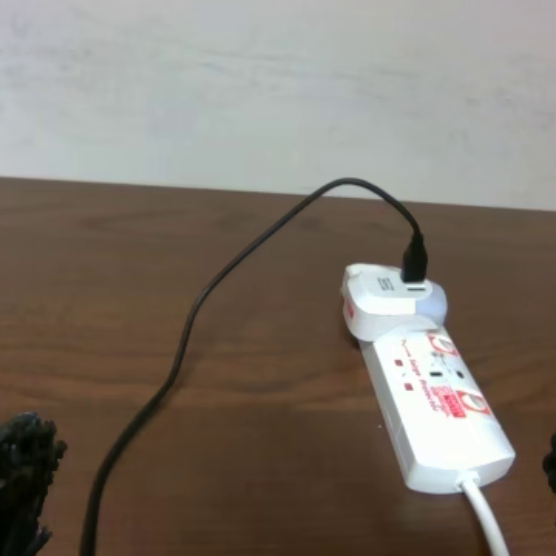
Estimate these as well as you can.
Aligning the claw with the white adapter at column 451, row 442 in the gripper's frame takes 4 inches to the right and 5 inches down.
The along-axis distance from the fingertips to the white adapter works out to 6 inches.
